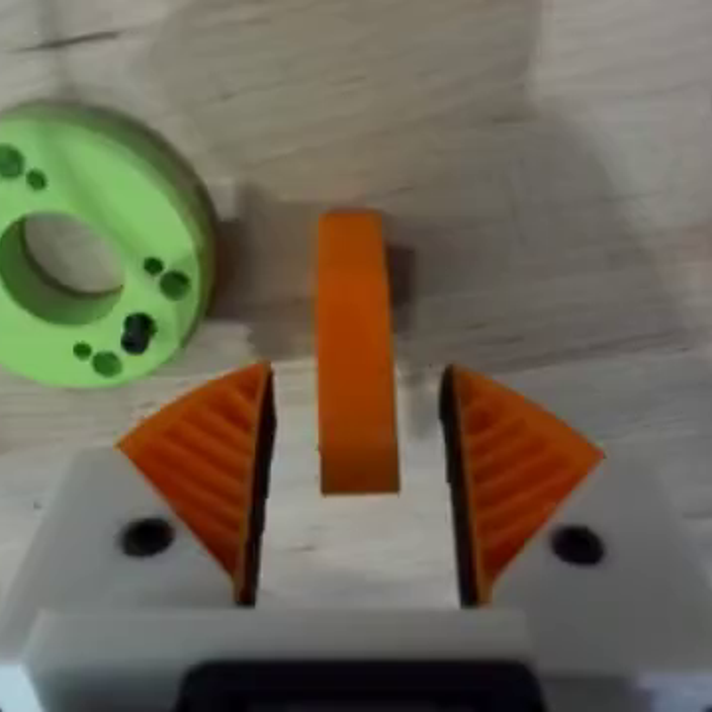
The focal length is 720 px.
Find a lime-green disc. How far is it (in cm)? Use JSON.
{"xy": [64, 161], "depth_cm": 20.2}
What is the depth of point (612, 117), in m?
0.22
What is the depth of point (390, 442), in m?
0.18
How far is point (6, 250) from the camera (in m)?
0.22
